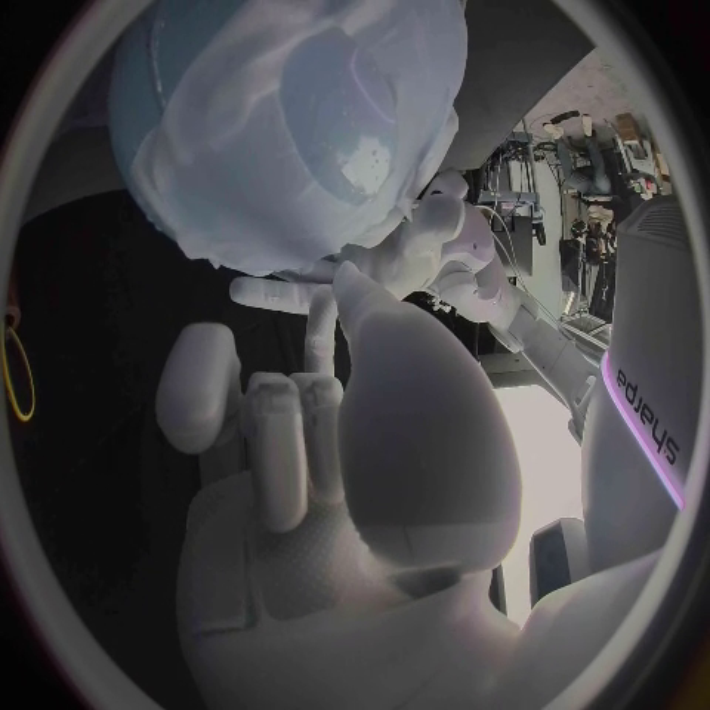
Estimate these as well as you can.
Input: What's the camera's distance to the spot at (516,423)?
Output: 5.4 ft.
